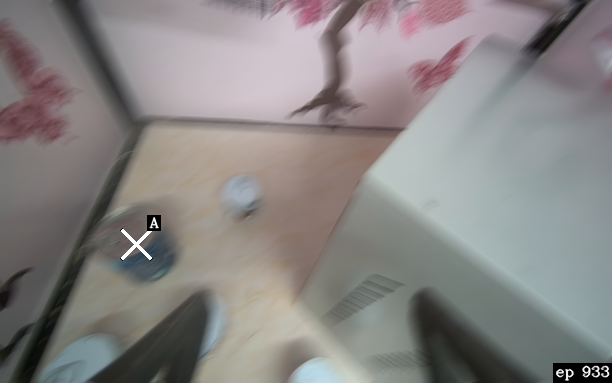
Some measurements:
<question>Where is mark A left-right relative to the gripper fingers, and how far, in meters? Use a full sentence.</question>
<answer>With respect to the gripper tips, the lateral displacement of mark A is 0.252 m to the left.</answer>
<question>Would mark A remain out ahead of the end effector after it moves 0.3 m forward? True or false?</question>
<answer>False.</answer>
